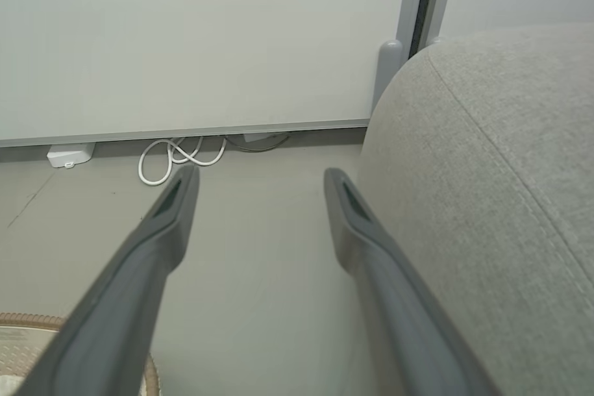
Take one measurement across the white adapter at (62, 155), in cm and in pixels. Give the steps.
Actual span: about 9.9 cm
Edges: (47, 157), (91, 154)
Apparent span = sqrt((91 - 47)^2 + (157 - 154)^2) = 44 px
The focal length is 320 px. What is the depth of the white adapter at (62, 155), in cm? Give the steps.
Depth = focal length * actual span / apparent span = 320 * 9.9 / 44 = 72.0 cm
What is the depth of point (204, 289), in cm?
48.7
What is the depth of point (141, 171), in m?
0.717
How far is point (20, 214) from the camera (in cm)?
64.2
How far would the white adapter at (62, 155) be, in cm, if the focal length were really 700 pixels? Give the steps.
Depth = focal length * actual span / apparent span = 700 * 9.9 / 44 = 157.5 cm
